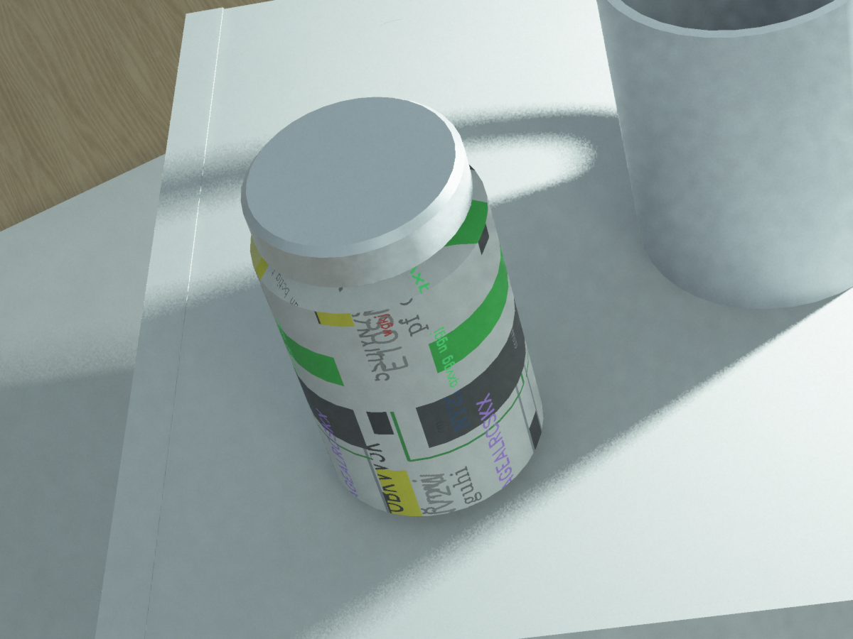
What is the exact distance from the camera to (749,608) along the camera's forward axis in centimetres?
51.3

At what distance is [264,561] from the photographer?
55.9 centimetres

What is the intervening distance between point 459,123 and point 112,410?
0.65 meters

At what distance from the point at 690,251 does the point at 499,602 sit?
125 millimetres

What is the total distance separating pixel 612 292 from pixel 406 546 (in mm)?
111

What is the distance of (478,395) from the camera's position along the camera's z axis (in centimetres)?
52.2

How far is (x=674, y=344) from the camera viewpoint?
0.58 metres

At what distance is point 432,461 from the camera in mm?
532

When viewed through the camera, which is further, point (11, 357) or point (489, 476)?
point (11, 357)

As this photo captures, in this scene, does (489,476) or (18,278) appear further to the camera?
(18,278)

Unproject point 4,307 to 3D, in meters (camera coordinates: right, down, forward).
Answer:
(-0.300, -0.009, 1.357)

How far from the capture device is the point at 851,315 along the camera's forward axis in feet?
1.89

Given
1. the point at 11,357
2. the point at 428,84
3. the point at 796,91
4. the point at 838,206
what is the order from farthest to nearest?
the point at 11,357
the point at 428,84
the point at 838,206
the point at 796,91

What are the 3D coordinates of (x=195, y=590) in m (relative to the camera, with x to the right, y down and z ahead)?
(-0.068, 0.079, 0.557)

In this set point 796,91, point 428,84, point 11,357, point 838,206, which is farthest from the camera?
point 11,357

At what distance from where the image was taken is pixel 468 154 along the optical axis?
2.169ft

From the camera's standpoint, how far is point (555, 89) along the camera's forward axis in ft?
2.21

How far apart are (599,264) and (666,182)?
0.06 m

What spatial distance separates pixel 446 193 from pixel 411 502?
0.11m

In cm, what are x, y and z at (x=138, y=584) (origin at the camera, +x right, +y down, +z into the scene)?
(-8.5, 7.8, 56.3)

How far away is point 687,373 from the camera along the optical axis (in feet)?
1.88

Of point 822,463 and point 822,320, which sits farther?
point 822,320
